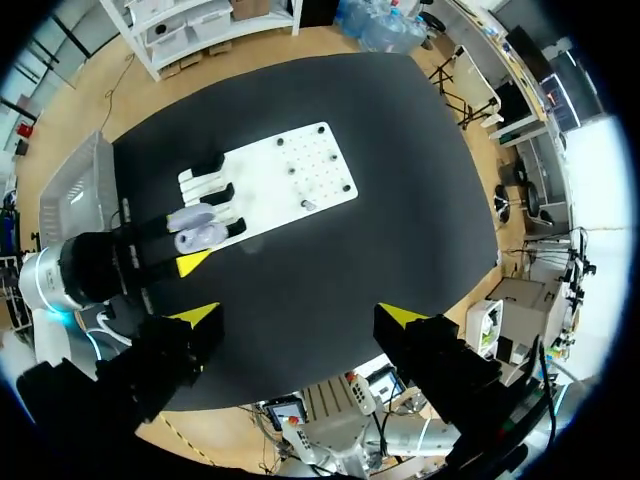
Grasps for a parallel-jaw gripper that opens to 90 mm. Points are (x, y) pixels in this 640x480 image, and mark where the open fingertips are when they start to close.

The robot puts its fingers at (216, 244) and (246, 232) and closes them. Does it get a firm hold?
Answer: No

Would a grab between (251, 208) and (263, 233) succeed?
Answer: No

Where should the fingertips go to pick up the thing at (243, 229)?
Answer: [[235, 230], [254, 221]]

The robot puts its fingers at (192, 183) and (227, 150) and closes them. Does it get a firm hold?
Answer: Yes

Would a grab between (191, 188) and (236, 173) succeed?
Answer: No

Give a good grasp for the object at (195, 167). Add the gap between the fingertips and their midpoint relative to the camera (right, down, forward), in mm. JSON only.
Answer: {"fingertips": [[208, 158], [215, 179]], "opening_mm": 44, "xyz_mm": [-165, -112, 328]}

